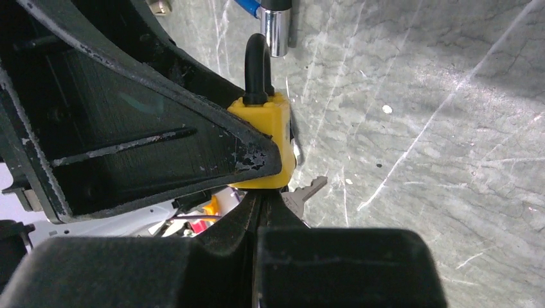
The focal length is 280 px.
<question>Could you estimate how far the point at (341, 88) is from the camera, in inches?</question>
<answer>I'd say 8.6 inches.</answer>
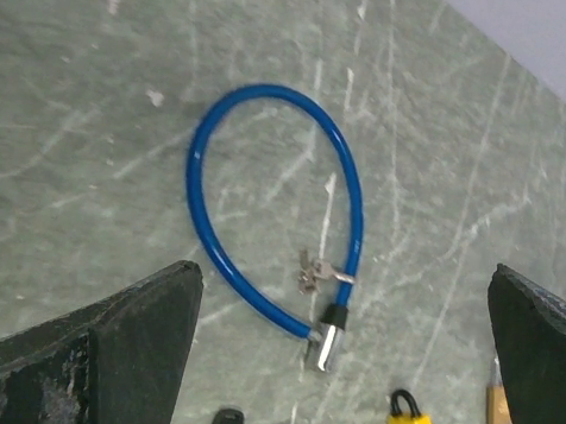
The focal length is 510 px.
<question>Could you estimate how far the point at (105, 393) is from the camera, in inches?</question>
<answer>I'd say 4.0 inches.</answer>
